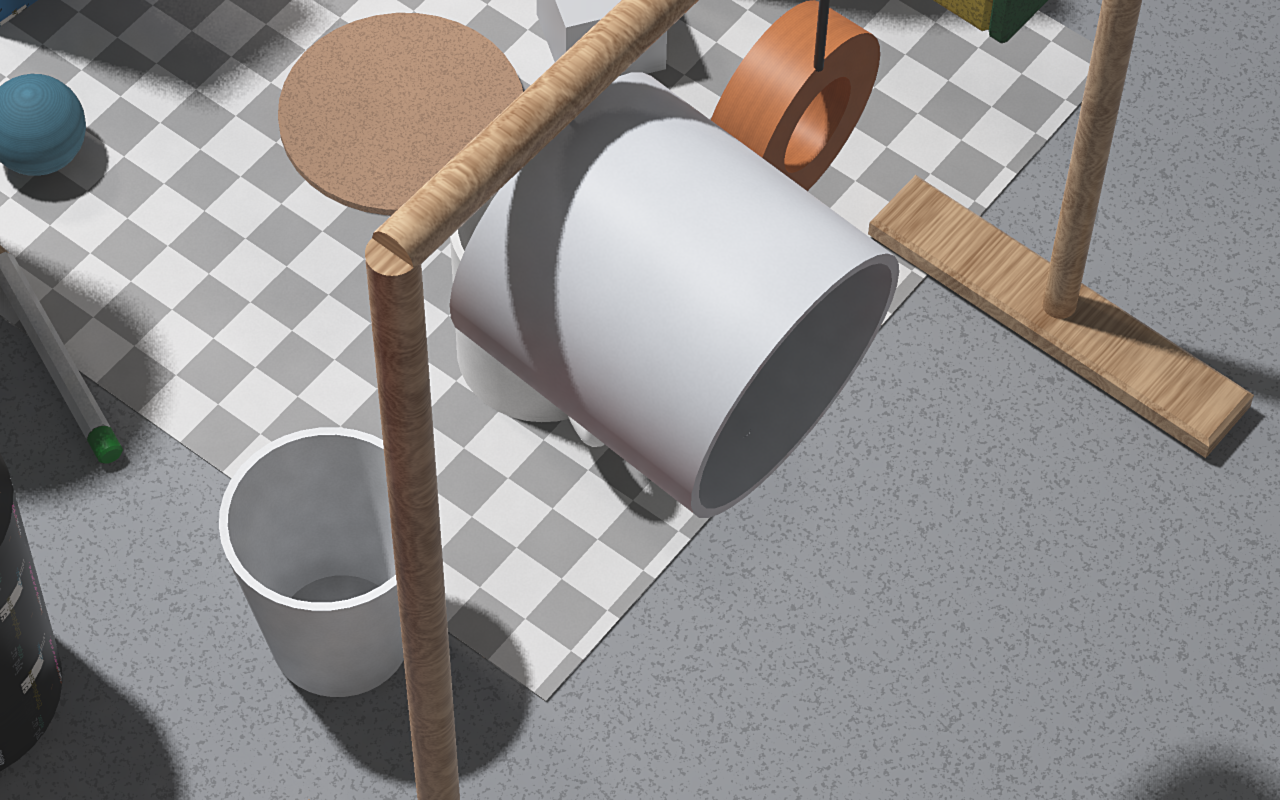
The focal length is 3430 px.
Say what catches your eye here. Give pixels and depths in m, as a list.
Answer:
- ball (39,124): 1.324 m
- coaster (390,105): 1.370 m

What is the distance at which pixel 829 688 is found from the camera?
1238mm

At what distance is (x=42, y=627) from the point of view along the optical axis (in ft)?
3.889

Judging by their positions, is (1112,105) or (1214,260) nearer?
(1112,105)

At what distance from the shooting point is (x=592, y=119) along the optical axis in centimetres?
84.3

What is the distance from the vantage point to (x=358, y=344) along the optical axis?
4.310 ft

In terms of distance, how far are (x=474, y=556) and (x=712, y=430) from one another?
0.451m

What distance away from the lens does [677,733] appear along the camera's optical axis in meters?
1.228

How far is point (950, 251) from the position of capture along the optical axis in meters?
1.326

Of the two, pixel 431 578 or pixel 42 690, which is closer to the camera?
pixel 431 578

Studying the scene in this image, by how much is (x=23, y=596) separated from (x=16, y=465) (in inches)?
5.54

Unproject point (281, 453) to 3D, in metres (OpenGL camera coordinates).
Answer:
(-0.125, -0.019, -1.193)

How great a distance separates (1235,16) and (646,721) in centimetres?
40.5

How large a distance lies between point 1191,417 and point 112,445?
0.404 metres

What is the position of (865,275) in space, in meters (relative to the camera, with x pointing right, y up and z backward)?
(0.057, 0.032, -0.874)

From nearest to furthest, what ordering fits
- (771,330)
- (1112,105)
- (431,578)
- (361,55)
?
(771,330)
(431,578)
(1112,105)
(361,55)

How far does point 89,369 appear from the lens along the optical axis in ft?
4.285

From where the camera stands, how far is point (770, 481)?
128.5 cm
